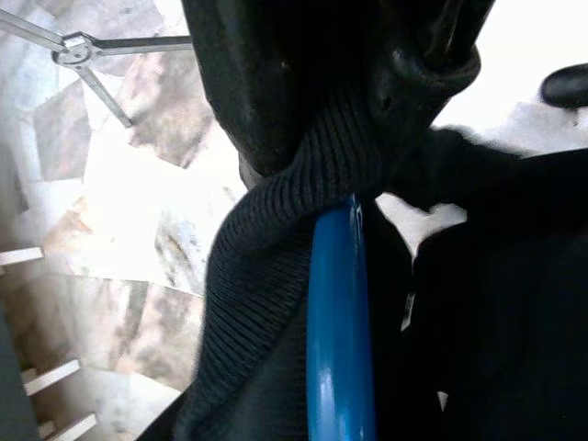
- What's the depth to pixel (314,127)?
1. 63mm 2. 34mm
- 1.
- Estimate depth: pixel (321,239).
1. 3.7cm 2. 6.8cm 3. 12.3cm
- 2.
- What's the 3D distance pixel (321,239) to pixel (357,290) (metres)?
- 0.012m
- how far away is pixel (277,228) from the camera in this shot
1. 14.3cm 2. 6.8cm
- 2.
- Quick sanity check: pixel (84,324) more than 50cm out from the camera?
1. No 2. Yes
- 2.
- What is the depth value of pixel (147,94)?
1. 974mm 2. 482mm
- 1.
